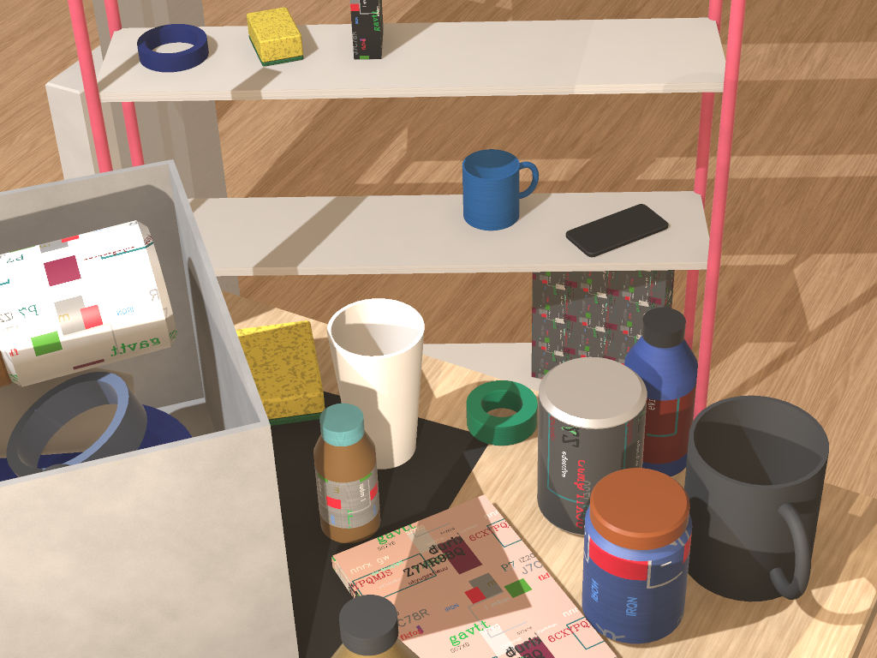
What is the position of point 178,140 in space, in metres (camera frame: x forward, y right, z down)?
(2.595, -0.415, -0.302)

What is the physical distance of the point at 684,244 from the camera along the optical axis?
2.447 metres

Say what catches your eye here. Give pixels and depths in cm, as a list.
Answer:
- sponge (284, 370): 126.5 cm
- mug (751, 517): 105.2 cm

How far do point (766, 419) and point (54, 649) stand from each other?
49.3 cm

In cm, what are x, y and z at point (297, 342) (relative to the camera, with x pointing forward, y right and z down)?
(129.2, -11.2, 1.1)

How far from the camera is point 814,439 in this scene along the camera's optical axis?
1.088 m

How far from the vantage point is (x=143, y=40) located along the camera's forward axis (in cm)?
231.6

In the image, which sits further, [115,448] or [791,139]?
[791,139]

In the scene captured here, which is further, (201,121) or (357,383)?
(201,121)

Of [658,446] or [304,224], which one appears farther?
[304,224]

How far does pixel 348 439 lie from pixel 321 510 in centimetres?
7.3

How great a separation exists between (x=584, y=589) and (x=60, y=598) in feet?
1.120

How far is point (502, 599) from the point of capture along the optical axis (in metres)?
1.093

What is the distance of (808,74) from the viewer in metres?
3.469

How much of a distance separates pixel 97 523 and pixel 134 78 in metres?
1.449

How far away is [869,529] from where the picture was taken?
1150mm

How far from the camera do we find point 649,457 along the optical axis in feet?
3.887

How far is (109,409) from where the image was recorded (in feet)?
3.749
